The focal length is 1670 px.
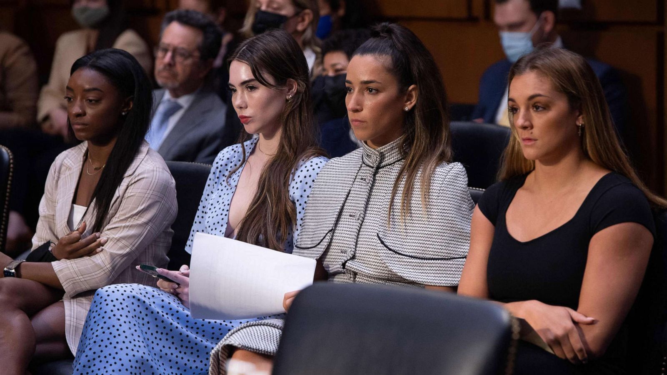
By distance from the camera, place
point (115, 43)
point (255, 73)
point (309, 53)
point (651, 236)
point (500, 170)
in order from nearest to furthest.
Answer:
point (651, 236) < point (500, 170) < point (255, 73) < point (309, 53) < point (115, 43)

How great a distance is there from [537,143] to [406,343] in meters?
1.25

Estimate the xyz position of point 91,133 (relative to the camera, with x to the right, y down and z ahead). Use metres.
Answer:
(-0.76, -0.17, 5.25)

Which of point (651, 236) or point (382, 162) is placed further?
point (382, 162)

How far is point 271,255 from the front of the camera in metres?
4.16

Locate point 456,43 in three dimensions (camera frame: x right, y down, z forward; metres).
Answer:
(0.69, -0.81, 9.31)

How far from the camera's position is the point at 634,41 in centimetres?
793

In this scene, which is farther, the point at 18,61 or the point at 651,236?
the point at 18,61

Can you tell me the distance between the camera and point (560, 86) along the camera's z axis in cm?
369

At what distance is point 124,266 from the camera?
501 centimetres

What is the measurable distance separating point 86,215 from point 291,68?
0.79 meters

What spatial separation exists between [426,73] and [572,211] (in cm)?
94

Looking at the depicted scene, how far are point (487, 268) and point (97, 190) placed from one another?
1691 mm

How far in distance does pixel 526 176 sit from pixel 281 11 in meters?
4.21

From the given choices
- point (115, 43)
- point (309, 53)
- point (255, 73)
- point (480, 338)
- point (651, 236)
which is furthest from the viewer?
point (115, 43)

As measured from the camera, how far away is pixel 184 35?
8.45 meters

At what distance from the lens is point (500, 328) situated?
243 centimetres

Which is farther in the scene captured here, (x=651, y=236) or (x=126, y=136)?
(x=126, y=136)

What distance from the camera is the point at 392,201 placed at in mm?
4375

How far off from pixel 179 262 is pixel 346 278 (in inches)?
47.4

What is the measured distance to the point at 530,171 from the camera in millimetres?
4062

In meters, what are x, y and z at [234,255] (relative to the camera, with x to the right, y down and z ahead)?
(-0.25, 0.17, 4.21)

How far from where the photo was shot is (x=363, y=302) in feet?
8.82
